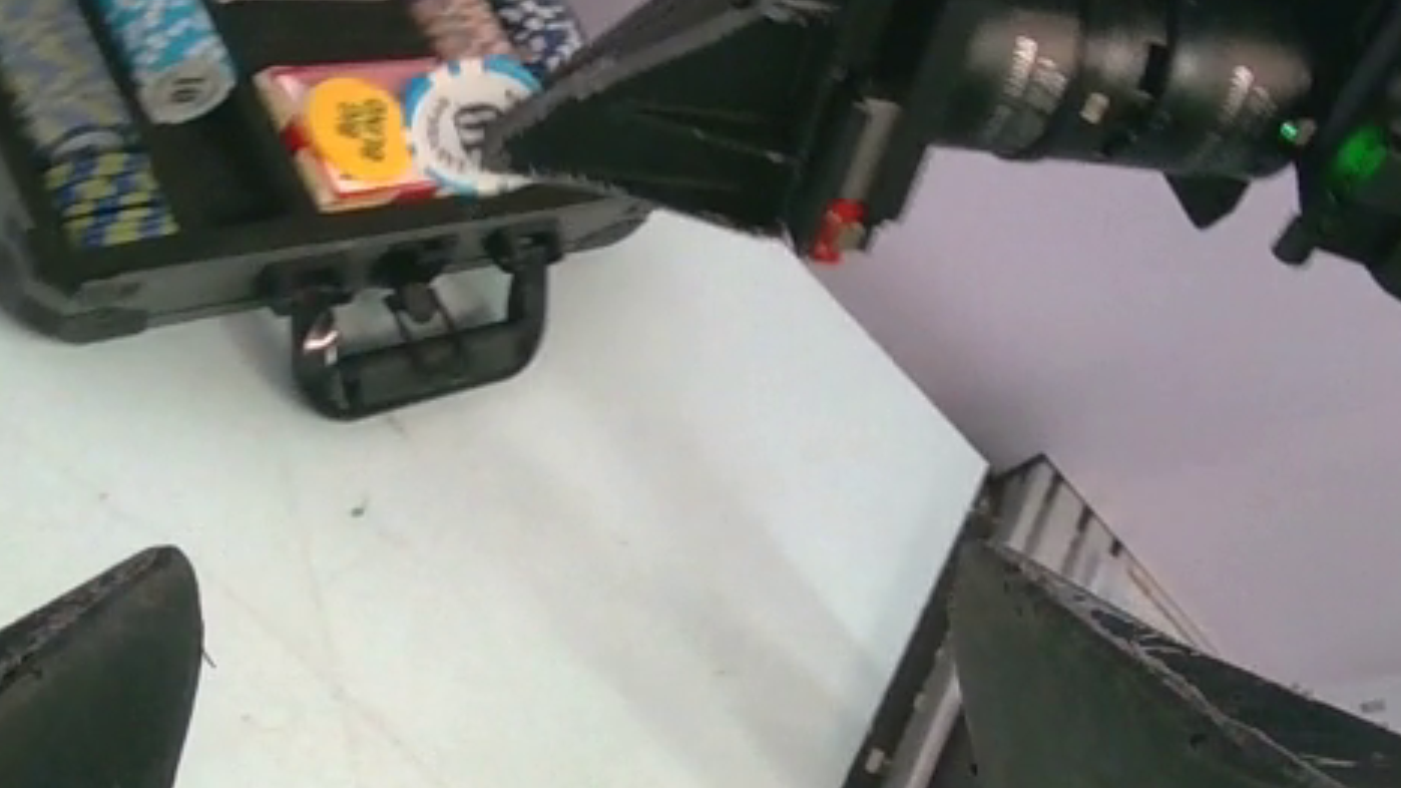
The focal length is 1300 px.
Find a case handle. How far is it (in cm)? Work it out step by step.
Pixel: (452, 356)
Edges: (414, 278), (444, 391)
Size in the image = sqrt((444 - 414)^2 + (391 - 278)^2) = 117 px
Physical size: about 5.1 cm
Depth = focal length * physical size / size in the image = 1300 * 5.1 / 117 = 56.7 cm
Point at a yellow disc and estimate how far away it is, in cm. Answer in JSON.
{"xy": [353, 115], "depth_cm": 53.7}
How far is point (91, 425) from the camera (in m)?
0.480
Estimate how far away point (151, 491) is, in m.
0.481
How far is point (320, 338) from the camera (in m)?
0.516
